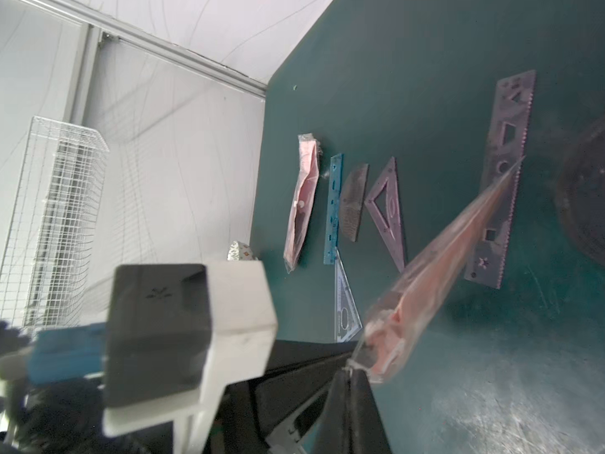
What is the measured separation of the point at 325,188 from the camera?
0.46 m

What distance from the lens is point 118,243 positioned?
0.71m

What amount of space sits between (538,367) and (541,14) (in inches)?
9.73

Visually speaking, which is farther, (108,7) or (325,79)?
(108,7)

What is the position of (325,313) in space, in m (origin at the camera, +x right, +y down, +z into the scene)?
(0.036, 0.117, 0.404)

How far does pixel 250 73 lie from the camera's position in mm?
803

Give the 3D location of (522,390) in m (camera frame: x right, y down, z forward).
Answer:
(0.152, 0.106, 0.172)

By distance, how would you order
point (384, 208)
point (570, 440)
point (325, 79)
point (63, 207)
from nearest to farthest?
point (570, 440) → point (384, 208) → point (325, 79) → point (63, 207)

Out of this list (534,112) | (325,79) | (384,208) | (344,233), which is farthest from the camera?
(325,79)

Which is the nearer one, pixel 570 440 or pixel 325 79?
pixel 570 440

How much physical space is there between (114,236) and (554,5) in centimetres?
82.1

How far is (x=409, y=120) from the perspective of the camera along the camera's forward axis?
0.31 meters

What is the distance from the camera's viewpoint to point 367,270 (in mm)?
333

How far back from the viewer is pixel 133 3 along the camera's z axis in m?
0.64

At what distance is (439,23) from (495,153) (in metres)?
0.17

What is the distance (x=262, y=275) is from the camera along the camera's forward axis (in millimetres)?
98

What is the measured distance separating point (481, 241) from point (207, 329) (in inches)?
8.59

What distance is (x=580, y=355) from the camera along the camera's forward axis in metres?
0.15

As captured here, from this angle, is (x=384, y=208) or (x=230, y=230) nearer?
(x=384, y=208)

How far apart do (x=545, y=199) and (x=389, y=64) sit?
10.20 inches

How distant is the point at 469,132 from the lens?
23.7cm

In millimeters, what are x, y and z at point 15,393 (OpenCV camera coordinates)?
(-94, 52, 108)

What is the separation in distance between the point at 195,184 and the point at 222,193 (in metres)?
0.07
